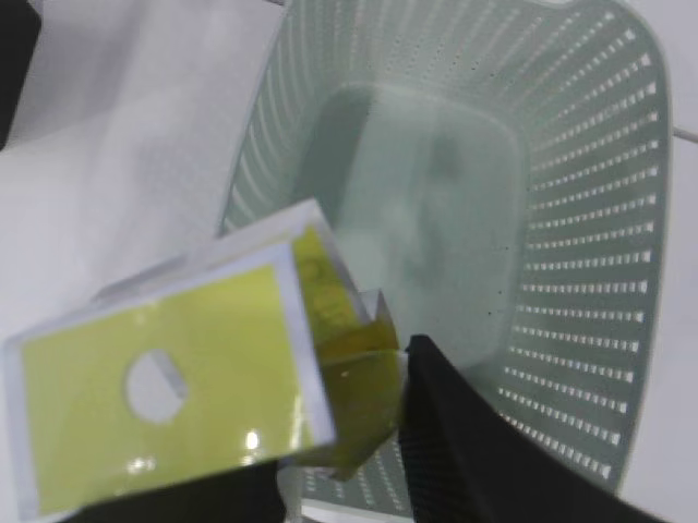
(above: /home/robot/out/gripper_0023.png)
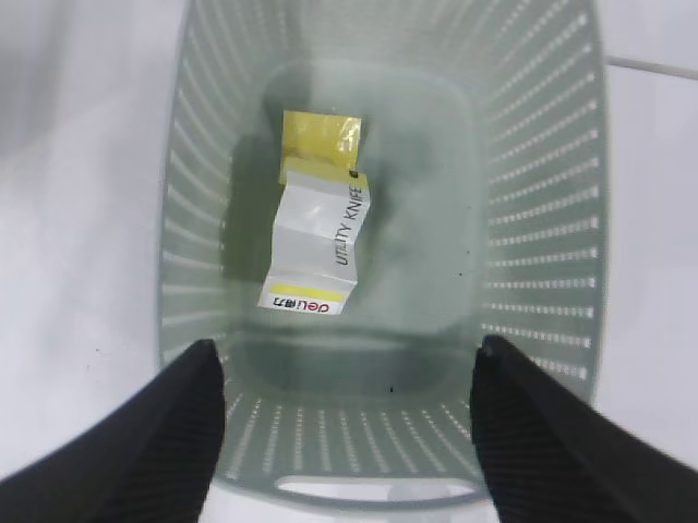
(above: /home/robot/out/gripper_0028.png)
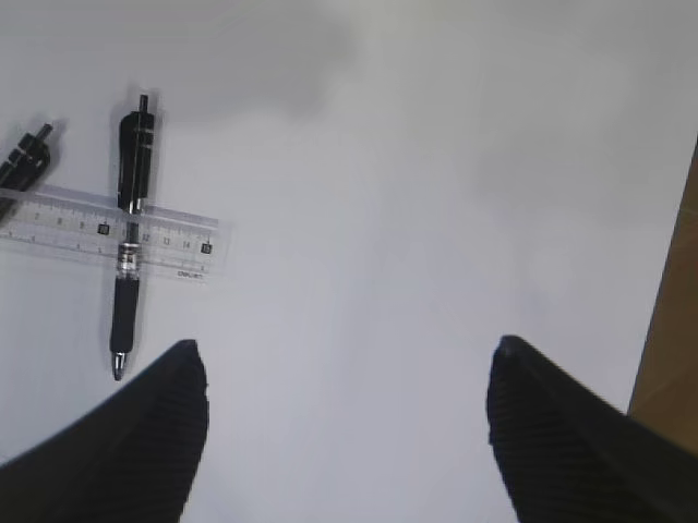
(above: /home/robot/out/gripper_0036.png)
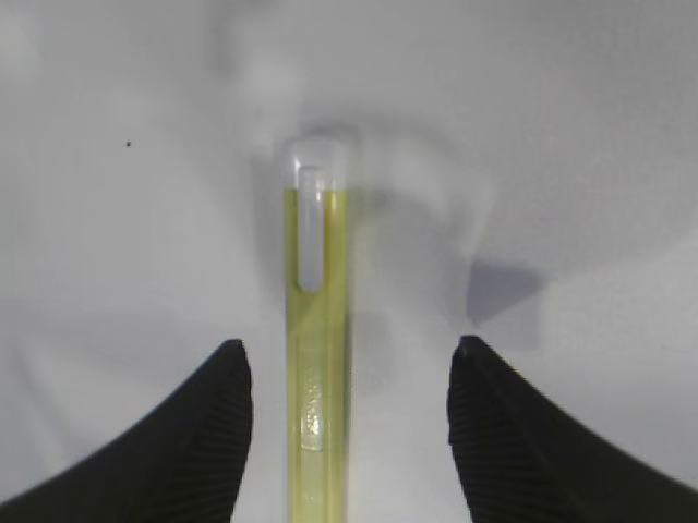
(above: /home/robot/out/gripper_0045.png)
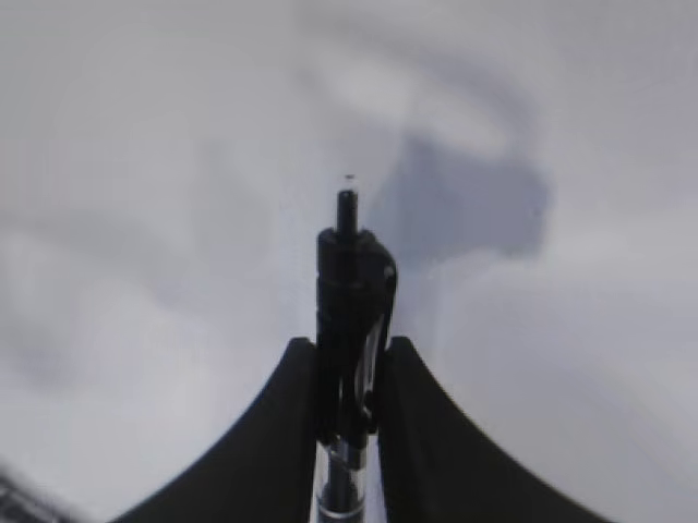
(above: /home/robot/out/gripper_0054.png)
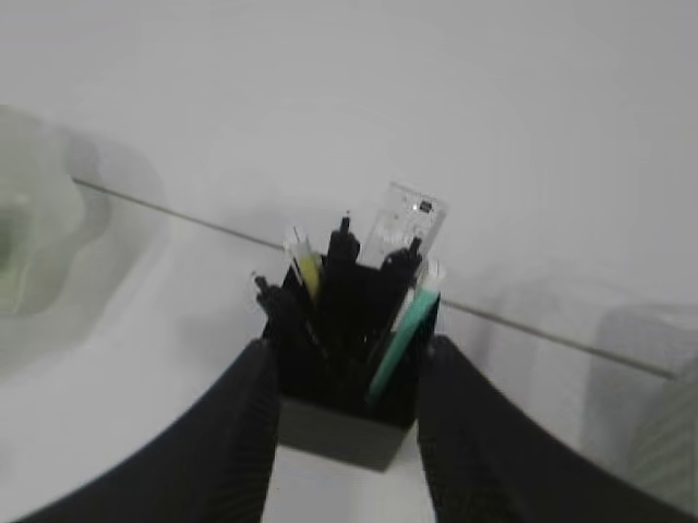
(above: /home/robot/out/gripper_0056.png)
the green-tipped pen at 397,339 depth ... 26.3cm
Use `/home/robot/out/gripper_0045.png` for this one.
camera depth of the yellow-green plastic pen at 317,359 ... 14.4cm
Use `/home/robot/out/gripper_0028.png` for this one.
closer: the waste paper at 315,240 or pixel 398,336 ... the waste paper at 315,240
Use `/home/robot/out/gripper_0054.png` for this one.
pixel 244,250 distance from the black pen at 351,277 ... 5.1cm
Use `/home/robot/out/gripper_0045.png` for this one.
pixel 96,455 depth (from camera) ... 7.5cm
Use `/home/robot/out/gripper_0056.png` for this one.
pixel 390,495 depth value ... 29.8cm
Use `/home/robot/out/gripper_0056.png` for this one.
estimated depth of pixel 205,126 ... 45.6cm
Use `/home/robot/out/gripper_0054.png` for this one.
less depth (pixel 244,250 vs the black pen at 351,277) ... the black pen at 351,277
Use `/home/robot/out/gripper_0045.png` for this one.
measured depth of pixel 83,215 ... 15.2cm
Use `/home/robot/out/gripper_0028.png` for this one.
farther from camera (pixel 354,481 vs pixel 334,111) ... pixel 334,111
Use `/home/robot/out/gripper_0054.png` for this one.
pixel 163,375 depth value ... 15.9cm
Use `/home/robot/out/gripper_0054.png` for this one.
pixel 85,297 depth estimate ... 15.2cm
